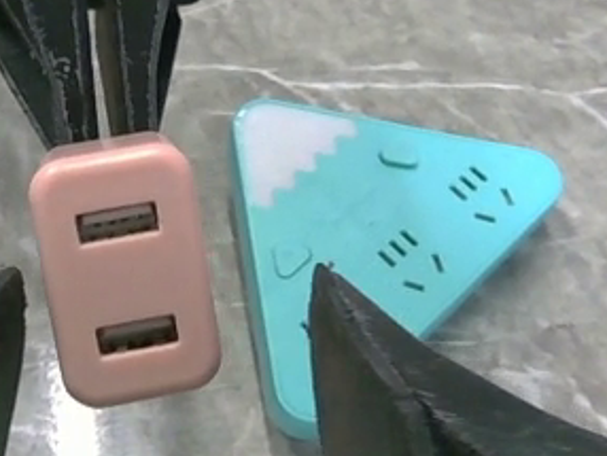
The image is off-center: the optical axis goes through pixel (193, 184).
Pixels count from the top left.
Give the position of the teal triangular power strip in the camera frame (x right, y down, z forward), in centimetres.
(8.8, 1.1, 32.9)
